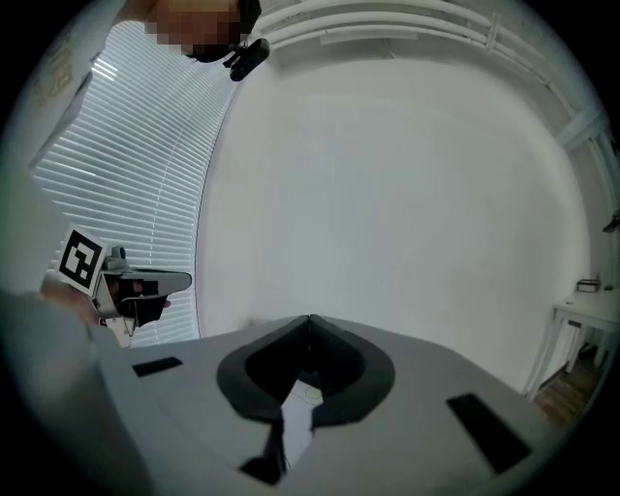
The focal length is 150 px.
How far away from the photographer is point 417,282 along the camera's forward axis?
1.559ft

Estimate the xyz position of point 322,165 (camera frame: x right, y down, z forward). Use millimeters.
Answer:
(54, -385, 638)

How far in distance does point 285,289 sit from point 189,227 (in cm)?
46.9

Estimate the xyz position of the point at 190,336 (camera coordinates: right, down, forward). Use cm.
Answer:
(-45.1, 33.8, 40.4)

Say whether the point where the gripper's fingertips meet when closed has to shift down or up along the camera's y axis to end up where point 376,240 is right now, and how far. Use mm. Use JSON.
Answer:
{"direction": "up", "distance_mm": 76}

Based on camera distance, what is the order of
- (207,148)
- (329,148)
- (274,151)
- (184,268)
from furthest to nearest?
(274,151) → (329,148) → (207,148) → (184,268)

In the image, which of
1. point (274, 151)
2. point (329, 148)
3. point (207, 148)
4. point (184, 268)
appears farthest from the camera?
point (274, 151)

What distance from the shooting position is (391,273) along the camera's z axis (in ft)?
1.676

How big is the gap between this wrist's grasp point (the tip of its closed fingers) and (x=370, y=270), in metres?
0.495

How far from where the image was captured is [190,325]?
1.365 ft

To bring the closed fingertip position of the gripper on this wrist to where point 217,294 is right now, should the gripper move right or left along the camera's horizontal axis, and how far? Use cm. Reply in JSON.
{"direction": "left", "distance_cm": 37.5}

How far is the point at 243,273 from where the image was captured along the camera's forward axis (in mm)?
672

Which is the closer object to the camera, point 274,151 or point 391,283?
point 391,283

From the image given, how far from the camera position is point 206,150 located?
474 mm

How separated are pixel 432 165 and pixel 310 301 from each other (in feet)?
2.630

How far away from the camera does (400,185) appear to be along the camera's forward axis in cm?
52.1

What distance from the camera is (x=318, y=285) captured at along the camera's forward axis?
1.970 ft

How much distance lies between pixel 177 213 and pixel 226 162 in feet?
1.081

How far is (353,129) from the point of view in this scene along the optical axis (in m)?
0.599

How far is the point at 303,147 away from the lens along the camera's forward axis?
2.226ft

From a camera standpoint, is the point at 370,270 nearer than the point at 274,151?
Yes

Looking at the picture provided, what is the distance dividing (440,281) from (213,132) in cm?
113.3

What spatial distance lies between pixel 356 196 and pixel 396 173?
20.0cm

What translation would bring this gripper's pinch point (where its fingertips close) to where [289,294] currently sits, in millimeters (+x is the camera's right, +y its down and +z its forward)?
(-90, 166, 533)

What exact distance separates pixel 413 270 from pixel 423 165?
1.488ft

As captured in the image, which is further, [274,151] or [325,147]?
[274,151]

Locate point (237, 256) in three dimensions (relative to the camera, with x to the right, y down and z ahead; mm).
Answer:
(-342, 45, 644)
